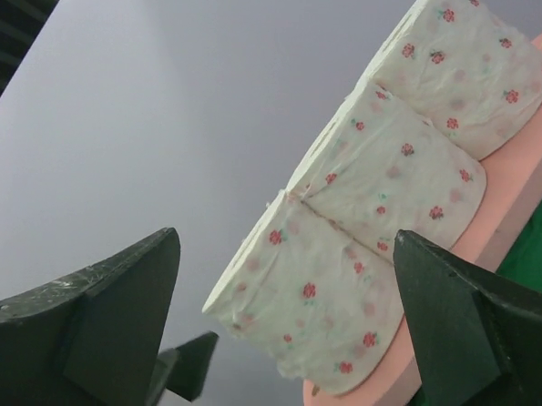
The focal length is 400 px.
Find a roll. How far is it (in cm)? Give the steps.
Position in the image: (456, 62)
Opposite edges: (429, 117), (501, 21)
Span in the image = sqrt((501 - 429)^2 + (117 - 21)^2) = 120 px
Real span ≈ 8.6 cm
Distance from the camera = focal length * real span / span in the image = 400 * 8.6 / 120 = 28.7 cm
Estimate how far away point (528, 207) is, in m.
0.247
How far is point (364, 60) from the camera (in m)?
0.627
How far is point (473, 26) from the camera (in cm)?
28.3
